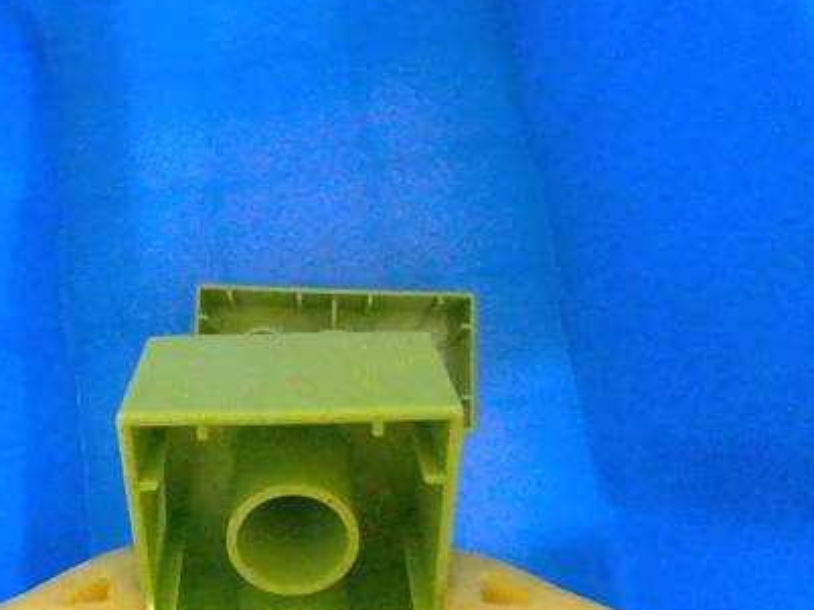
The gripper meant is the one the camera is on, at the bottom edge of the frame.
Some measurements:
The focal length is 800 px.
Prompt: I'm the arm. In my wrist camera, how far is the lime green brick at (292, 485) above or below where I'm pointing? Don't use digits.
Response: up one inch

